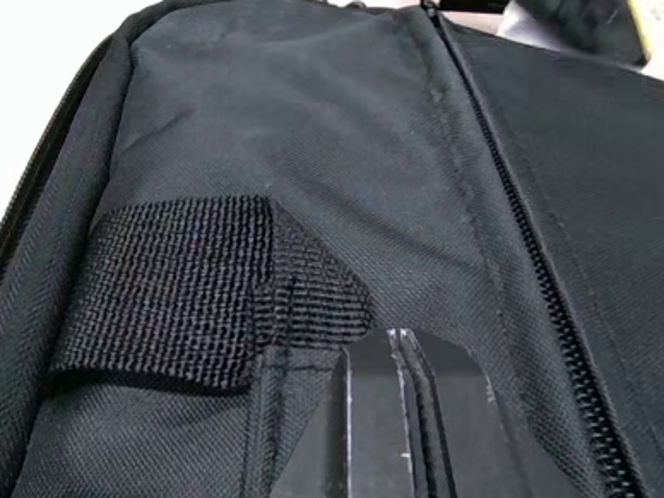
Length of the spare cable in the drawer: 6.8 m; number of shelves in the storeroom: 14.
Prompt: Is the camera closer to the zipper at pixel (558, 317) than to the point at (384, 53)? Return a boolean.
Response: true

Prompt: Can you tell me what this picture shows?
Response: It shows a close-up of a dark fabric bag with a woven strap and zippers, with a dark gripper reaching in from the bottom edge.

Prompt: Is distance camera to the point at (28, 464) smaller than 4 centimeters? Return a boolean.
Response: false

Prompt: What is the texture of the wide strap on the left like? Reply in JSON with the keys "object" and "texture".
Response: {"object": "wide strap", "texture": "coarse ribbed weave"}

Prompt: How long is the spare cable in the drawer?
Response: The spare cable in the drawer is 6.8 m long.

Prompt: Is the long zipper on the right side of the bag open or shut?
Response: The long zipper on the right is shut.

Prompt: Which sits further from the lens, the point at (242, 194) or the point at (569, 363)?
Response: the point at (242, 194)

